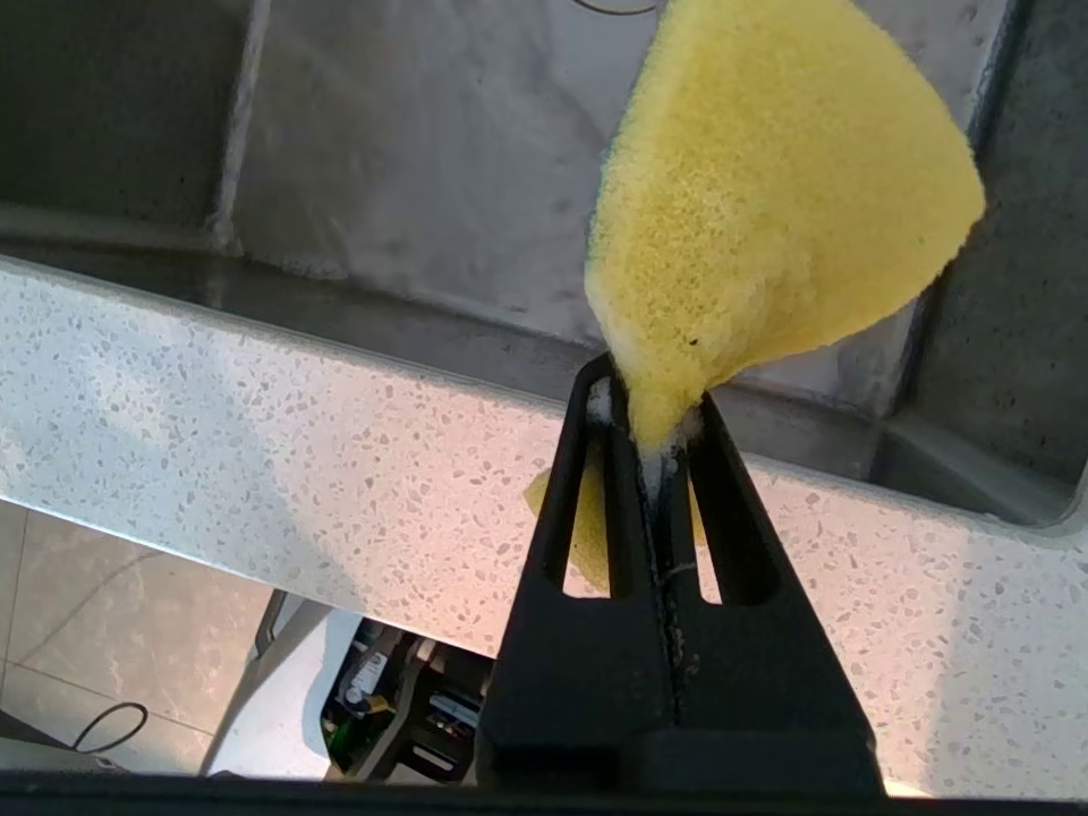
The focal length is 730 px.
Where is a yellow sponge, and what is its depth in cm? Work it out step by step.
Pixel: (789, 207)
Opposite edges: (587, 271), (919, 75)
Span in pixels = sqrt((919 - 587)^2 + (271 - 75)^2) = 386 px
True span ≈ 5.4 cm
Distance from the camera = focal length * true span / span in pixels = 730 * 5.4 / 386 = 10.2 cm
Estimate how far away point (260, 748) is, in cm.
105.0
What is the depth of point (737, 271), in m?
0.10
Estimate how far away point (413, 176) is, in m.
0.49
